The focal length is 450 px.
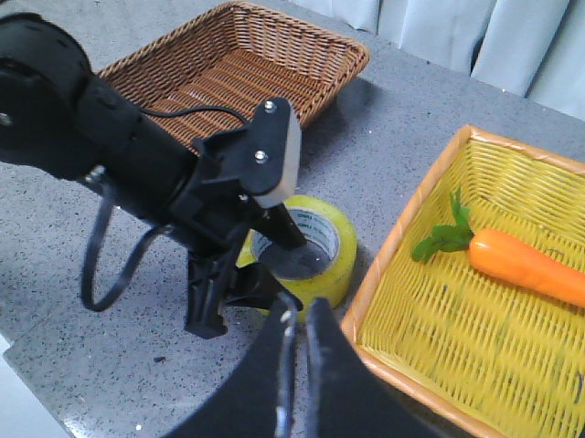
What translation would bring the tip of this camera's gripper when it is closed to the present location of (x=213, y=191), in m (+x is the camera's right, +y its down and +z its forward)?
(-0.051, -0.043, 0.154)

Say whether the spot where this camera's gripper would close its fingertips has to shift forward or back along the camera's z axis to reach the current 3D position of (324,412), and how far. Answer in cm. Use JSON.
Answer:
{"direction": "back", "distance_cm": 5.1}

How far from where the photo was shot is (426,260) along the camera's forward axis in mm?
414

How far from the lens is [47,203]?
482mm

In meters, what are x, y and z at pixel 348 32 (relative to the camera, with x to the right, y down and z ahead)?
(0.083, -0.279, 0.706)

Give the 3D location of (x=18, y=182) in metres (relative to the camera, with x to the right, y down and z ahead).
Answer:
(-0.307, -0.029, 0.500)

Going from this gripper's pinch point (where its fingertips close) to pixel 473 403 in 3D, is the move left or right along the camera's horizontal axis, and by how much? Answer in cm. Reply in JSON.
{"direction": "right", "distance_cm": 13.5}

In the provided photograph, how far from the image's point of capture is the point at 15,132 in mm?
214

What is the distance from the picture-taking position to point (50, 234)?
455 mm

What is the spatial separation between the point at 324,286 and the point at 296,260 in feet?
0.250

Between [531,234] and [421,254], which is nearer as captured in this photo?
[421,254]

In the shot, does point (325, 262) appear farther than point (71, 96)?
Yes

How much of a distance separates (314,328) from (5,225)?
0.475 meters

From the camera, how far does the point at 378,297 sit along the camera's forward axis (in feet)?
1.160

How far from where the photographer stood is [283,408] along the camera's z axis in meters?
0.068

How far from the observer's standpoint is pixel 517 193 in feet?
1.491

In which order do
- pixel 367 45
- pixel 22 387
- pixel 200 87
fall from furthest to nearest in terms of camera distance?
1. pixel 367 45
2. pixel 200 87
3. pixel 22 387

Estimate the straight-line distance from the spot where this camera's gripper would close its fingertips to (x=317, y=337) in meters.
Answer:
0.028

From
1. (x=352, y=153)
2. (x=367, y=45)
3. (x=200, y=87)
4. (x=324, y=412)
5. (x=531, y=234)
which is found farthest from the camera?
(x=367, y=45)

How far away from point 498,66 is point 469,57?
0.130ft

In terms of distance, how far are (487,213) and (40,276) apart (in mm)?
442

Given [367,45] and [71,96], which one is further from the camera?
[367,45]

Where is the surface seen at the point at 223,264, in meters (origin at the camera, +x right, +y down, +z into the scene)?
(-0.047, 0.035, 0.288)

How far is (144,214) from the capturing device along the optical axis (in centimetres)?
27.3

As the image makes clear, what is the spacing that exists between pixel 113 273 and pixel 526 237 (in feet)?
1.314

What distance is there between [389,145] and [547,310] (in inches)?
9.72

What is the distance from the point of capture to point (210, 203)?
0.279 meters
